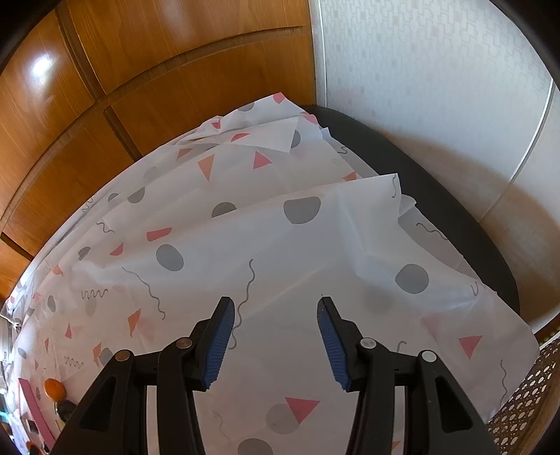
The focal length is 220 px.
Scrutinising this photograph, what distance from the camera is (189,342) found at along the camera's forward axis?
0.247 feet

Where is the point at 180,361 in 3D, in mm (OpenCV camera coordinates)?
(-34, 42, 65)

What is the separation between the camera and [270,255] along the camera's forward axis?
19.1 centimetres

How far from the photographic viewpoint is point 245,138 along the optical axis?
26.5cm

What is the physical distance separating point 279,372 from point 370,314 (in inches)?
3.71

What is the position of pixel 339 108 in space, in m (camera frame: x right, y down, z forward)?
(0.135, -0.286, 0.375)

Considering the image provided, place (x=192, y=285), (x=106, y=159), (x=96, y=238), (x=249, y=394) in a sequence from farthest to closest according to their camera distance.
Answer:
(x=106, y=159), (x=96, y=238), (x=192, y=285), (x=249, y=394)

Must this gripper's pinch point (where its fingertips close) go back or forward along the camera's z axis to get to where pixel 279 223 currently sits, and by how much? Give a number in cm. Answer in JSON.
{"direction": "forward", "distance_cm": 4.9}

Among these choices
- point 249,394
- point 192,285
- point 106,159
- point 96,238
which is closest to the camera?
point 249,394

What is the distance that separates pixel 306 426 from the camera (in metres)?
0.131

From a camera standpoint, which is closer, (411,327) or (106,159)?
(411,327)

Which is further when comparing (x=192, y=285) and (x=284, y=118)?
(x=284, y=118)

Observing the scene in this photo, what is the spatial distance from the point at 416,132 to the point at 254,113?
0.825 feet

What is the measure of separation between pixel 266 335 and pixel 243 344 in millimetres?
22

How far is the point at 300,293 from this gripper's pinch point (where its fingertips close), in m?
0.064

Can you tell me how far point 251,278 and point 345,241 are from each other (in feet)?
0.299

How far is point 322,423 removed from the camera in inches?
5.15

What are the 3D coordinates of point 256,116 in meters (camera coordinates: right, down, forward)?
(-0.028, -0.184, 0.270)

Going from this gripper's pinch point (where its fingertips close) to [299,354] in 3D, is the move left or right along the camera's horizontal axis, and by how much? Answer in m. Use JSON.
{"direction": "right", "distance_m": 0.019}

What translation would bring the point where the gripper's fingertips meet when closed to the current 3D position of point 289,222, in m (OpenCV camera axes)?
(0.011, -0.054, 0.049)

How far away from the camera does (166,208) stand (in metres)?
0.256

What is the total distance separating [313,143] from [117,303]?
1.127 ft

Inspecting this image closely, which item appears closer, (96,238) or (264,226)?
(264,226)

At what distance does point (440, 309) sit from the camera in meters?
0.151

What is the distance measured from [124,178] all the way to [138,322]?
25.9 centimetres

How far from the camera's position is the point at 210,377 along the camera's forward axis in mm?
69

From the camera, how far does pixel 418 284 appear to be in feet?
0.497
